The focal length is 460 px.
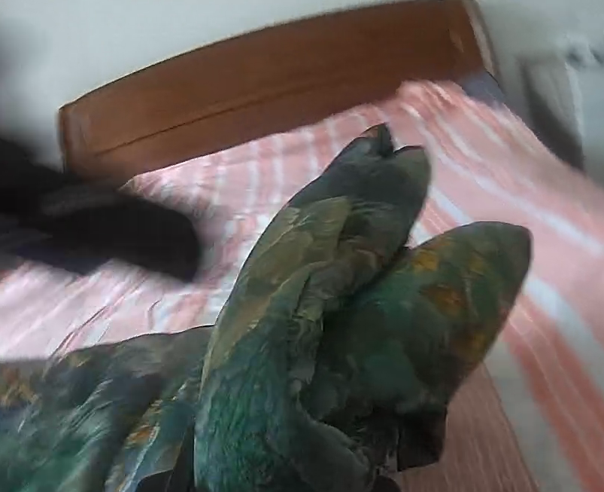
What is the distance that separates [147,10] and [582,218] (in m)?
1.939

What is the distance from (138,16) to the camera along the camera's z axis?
6.019 ft

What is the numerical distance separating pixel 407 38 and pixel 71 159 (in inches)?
60.97

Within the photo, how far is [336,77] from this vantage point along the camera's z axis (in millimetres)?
1720

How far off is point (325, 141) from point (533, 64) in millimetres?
947

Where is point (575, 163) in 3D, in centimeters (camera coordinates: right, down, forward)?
(98.4, -33.1, 144.9)

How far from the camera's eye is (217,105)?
5.904 ft

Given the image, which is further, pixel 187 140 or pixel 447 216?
pixel 187 140

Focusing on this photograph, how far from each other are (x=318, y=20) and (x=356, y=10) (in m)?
0.158

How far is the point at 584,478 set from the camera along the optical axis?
0.216 meters

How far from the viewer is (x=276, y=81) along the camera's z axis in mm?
1755

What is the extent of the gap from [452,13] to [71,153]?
5.764 feet

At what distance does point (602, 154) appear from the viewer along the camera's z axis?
4.505 ft

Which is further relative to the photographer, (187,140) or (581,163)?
(187,140)

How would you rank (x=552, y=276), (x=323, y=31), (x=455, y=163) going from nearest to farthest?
(x=552, y=276) → (x=455, y=163) → (x=323, y=31)

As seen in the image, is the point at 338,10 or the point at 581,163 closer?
the point at 581,163

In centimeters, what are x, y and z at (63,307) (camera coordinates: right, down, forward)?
(-46.2, 10.9, 80.8)

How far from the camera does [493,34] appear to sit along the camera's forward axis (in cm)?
171.3

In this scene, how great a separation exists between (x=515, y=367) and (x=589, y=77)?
4.764 feet

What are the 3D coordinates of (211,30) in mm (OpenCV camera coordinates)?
(-366, -947, 1833)

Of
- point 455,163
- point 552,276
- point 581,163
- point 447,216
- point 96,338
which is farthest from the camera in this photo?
point 581,163

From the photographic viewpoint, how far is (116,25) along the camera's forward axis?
6.073ft

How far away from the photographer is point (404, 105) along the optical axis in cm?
163.0
